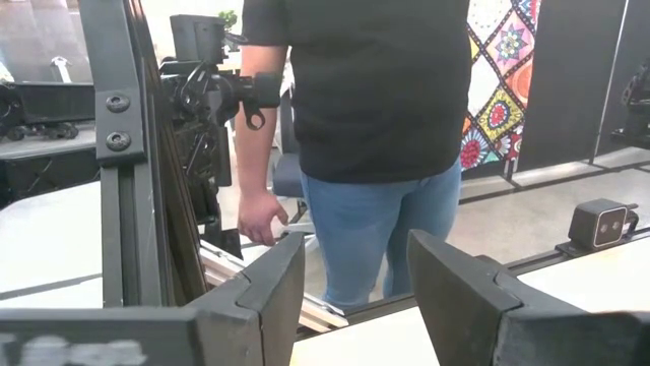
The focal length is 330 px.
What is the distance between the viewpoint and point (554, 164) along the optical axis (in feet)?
7.59

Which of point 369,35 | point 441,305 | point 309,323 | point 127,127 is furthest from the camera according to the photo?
point 369,35

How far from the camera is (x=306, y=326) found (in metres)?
0.29

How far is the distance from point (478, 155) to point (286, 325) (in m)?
2.29

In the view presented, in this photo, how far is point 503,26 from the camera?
6.228 ft

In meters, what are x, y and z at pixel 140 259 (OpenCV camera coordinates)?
(-0.086, 0.035, 0.151)

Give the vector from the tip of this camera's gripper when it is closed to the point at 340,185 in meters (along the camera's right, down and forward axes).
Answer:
(0.016, -0.017, 0.495)

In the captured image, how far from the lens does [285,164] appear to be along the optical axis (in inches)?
56.52

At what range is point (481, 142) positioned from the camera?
2.11 m

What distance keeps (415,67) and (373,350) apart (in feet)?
1.40

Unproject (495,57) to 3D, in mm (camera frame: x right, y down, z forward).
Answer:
(1006, -755, 1945)

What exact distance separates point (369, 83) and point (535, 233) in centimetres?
164.1

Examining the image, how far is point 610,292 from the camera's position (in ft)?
1.03

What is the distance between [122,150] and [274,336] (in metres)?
0.14

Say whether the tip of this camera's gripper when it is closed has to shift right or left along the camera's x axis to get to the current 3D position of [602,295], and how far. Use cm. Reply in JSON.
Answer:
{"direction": "right", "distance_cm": 25.2}

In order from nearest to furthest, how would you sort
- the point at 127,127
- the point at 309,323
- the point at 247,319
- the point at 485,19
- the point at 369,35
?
the point at 247,319
the point at 127,127
the point at 309,323
the point at 369,35
the point at 485,19

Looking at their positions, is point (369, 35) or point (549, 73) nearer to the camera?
point (369, 35)

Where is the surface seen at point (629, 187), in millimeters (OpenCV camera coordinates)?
(2008, 20, 2160)

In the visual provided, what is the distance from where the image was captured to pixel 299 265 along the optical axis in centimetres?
8.8

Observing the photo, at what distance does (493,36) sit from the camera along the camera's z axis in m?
1.90

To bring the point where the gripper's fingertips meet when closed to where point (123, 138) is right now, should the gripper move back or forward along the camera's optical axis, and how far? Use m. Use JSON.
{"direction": "forward", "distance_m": 0.051}

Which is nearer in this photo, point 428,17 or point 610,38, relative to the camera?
point 428,17

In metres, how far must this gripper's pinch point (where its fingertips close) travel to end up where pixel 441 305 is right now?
0.04

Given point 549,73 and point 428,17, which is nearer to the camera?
point 428,17

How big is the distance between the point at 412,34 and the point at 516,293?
520 mm

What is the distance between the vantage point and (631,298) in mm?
306

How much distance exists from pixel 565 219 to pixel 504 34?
1120mm
